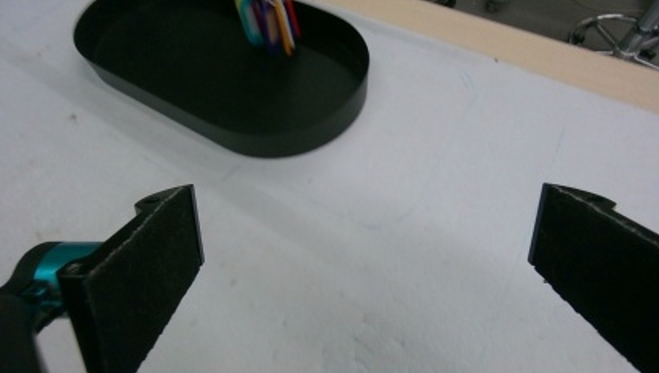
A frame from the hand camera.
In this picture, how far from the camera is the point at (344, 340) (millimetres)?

205

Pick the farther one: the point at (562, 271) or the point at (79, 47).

point at (79, 47)

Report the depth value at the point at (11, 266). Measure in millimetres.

238

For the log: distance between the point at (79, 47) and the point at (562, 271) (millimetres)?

399

